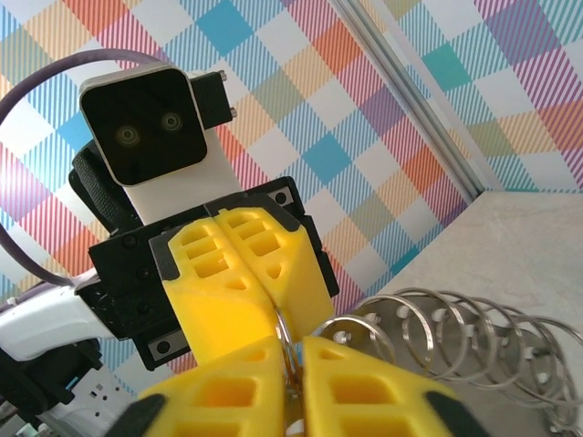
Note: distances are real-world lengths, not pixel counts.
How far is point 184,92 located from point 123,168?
4.2 cm

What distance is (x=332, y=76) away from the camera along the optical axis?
80.1 centimetres

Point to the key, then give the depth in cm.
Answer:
(286,341), 8.9 cm

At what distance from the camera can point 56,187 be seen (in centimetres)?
69.6

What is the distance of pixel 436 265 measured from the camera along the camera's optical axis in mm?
734

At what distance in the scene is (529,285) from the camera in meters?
0.542

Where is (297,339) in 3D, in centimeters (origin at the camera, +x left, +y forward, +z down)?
(-0.2, 9.6, 3.2)

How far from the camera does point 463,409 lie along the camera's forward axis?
0.058 meters

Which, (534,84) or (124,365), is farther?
(124,365)

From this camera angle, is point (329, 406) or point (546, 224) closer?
point (329, 406)

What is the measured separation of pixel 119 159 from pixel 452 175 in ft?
2.882

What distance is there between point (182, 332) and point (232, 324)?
8.7cm

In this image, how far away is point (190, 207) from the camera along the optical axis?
0.176 metres

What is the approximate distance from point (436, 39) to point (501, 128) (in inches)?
8.35

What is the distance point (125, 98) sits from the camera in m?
0.142

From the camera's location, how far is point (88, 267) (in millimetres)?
721

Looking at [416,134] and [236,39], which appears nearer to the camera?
[236,39]

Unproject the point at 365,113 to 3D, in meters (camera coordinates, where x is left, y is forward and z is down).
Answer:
(-0.170, 0.826, -0.241)
